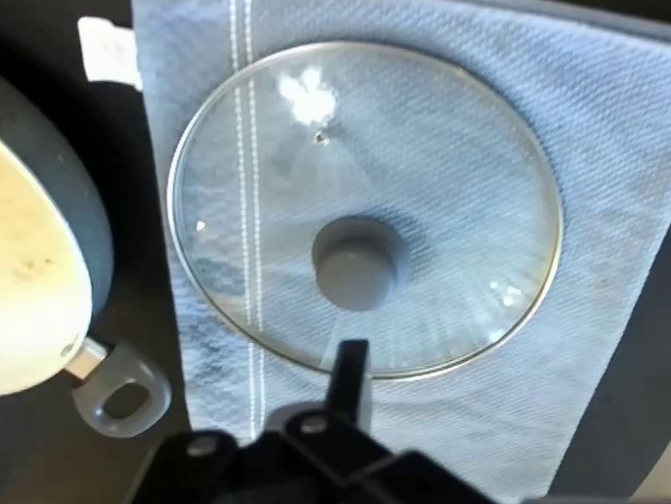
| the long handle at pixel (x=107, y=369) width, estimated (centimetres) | 7 |
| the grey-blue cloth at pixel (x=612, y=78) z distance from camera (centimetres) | 37 |
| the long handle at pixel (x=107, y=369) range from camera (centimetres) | 44 |
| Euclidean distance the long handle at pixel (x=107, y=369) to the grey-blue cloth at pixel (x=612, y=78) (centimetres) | 38 |
